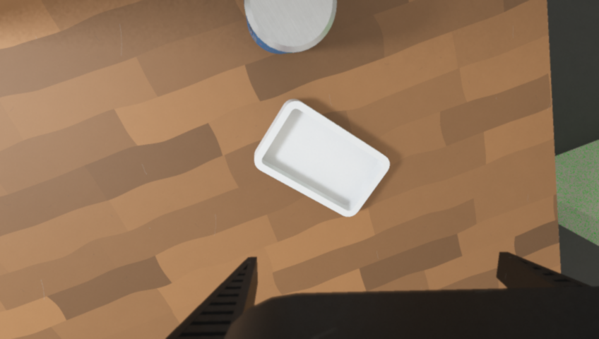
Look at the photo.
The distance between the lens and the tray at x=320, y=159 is 393 mm.
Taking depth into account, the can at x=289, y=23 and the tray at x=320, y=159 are 190 mm apart.
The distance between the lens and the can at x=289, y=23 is 229 mm.
